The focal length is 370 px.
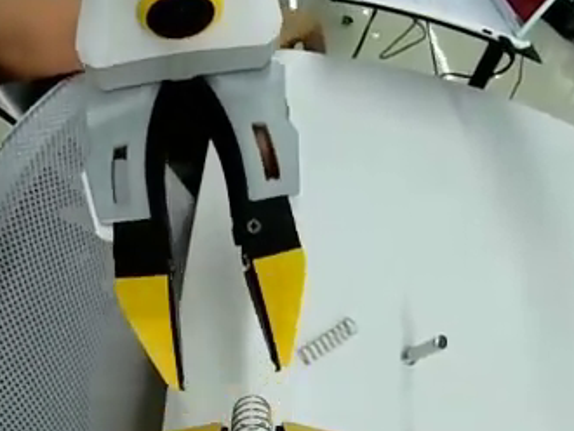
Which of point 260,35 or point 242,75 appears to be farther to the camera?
point 242,75

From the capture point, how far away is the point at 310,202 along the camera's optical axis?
0.370 m

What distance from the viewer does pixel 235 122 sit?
150 millimetres

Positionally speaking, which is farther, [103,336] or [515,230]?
[515,230]

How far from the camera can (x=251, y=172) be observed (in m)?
0.148

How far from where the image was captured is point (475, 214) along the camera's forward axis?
1.297 feet

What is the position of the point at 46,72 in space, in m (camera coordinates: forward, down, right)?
(0.210, -0.111, -0.166)

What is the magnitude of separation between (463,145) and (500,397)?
0.319 meters

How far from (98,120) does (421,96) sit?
1.573 ft

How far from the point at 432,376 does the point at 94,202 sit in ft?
0.977

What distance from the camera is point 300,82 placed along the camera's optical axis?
47.7 cm

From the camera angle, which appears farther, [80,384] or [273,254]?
[80,384]

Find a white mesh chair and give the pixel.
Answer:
[16,360]

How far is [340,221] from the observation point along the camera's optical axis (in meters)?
0.362

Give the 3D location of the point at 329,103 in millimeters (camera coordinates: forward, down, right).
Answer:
(459, -144, 57)

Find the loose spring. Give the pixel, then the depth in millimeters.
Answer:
(329, 339), 296 millimeters

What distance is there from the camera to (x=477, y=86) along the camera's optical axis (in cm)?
64.5

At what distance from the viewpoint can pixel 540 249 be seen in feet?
1.271

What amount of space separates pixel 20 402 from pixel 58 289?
83mm
